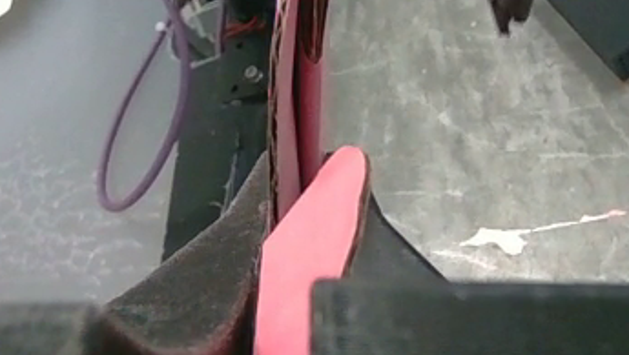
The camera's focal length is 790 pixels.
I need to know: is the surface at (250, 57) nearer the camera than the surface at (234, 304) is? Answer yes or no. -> No
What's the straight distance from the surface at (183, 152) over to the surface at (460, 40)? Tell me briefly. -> Straight line: 22.5 centimeters.
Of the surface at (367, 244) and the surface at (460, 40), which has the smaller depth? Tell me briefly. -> The surface at (367, 244) is the nearer one.
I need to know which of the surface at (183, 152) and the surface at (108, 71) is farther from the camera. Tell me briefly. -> Probably the surface at (108, 71).
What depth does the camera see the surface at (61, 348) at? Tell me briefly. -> Around 3.5 centimeters.
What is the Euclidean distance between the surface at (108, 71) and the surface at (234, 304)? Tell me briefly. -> Around 65.2 centimeters.
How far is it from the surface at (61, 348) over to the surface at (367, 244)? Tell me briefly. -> About 6.5 centimeters.
